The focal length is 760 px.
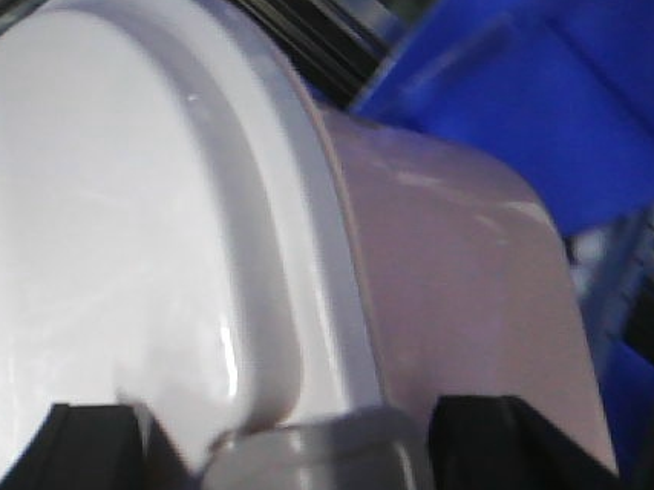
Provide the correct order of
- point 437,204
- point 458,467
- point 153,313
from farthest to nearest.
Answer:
point 437,204 → point 153,313 → point 458,467

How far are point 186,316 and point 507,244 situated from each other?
0.092m

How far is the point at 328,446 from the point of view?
10.0cm

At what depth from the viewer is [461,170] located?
0.604 ft

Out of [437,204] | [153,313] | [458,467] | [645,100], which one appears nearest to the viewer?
[458,467]

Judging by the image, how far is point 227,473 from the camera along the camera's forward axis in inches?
4.11

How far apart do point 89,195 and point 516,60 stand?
1.437 feet

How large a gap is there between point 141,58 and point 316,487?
2.92 inches

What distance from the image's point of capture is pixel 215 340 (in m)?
0.111

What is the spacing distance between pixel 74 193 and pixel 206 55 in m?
0.034

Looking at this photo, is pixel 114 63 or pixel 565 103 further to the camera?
pixel 565 103

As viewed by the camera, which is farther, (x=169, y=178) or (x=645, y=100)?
(x=645, y=100)

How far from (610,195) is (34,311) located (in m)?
0.501

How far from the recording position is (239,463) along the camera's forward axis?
0.340 feet

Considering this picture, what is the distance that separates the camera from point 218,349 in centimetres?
11.0

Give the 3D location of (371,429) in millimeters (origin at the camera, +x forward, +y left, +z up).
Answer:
(103, -6, -25)

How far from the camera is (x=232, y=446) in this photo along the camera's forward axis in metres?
0.105

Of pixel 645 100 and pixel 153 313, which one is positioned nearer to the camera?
pixel 153 313

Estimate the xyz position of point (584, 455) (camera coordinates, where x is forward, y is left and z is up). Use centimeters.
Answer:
(9.6, -3.1, -2.6)

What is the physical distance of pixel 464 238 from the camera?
165 millimetres

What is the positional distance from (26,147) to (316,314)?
0.068m

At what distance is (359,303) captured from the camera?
117 mm

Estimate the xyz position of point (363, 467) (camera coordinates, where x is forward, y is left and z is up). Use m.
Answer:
(0.100, -0.005, -0.029)
